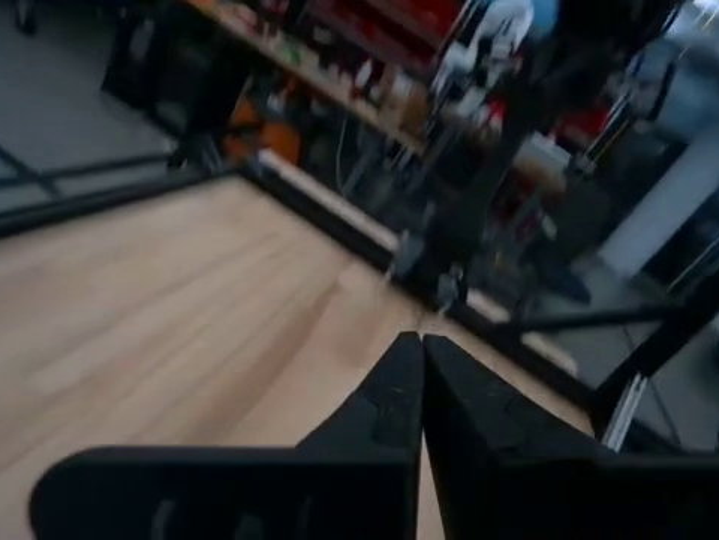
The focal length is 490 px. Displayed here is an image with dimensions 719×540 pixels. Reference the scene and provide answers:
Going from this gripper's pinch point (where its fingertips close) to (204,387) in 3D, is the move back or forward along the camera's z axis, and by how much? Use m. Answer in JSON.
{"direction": "forward", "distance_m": 0.329}

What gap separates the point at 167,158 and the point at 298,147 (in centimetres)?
81.9

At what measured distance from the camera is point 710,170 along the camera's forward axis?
13.694 ft

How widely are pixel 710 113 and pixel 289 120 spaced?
3.582 metres

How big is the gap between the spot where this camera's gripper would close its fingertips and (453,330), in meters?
0.715

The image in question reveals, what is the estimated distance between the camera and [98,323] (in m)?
0.433

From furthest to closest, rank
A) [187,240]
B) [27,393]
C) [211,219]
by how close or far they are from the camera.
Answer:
[211,219]
[187,240]
[27,393]

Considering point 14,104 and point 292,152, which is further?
point 292,152

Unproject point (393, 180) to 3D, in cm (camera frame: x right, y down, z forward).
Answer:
(24.2, -62.9, 343.3)

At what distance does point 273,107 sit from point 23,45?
1.573 m

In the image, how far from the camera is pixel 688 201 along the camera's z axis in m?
4.300

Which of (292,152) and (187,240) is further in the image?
(292,152)

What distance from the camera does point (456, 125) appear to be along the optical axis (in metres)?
2.683

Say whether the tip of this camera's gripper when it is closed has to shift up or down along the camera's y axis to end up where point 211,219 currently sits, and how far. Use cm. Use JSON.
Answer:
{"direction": "up", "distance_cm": 8.9}

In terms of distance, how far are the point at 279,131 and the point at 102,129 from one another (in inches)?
40.13

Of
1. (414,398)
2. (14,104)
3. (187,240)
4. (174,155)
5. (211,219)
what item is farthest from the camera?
(174,155)

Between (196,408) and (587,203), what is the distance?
3207 mm

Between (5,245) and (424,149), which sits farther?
(424,149)

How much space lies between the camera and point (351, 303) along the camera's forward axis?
0.701 m

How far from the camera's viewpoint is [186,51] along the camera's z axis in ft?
9.849

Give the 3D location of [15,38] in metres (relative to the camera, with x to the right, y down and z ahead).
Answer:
(-2.140, -1.444, 3.118)

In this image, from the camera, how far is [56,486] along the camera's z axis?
35 mm

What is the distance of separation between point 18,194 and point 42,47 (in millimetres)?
1745

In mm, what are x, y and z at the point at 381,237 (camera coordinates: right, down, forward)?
(42, -61, 919)

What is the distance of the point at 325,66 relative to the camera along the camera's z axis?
11.053ft

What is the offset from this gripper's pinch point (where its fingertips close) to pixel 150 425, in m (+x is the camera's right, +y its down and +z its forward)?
(-0.177, 0.100, 0.273)

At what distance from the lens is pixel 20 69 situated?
9.321ft
